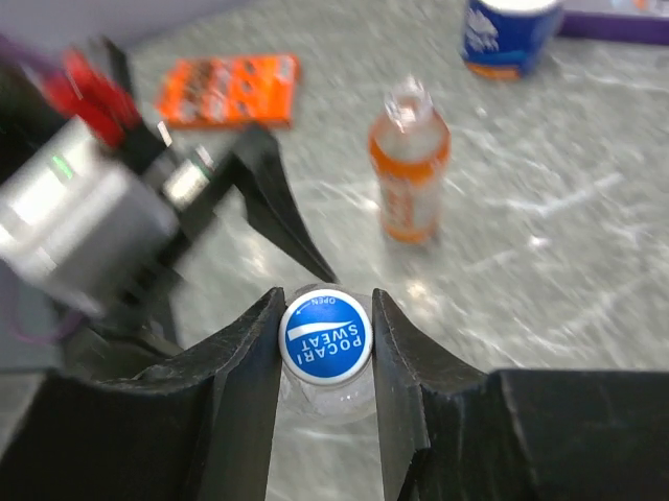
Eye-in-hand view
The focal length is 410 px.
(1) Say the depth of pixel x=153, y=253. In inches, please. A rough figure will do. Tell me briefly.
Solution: Its depth is about 6in.
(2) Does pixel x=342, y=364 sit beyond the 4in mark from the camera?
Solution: Yes
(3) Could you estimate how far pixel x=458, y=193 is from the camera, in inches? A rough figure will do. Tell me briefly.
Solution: The depth is 19in.
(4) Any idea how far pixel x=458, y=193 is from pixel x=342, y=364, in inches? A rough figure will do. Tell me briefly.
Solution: Just about 16in.
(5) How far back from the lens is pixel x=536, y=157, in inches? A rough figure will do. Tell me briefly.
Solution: It's roughly 19in from the lens.
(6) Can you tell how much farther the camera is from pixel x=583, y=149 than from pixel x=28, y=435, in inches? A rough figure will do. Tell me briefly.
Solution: Estimated 17in.
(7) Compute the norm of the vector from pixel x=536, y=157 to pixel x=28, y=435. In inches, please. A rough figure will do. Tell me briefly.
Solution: Looks like 21in.
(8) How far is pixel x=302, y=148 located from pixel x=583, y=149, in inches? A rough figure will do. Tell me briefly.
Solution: Around 13in, point to point.
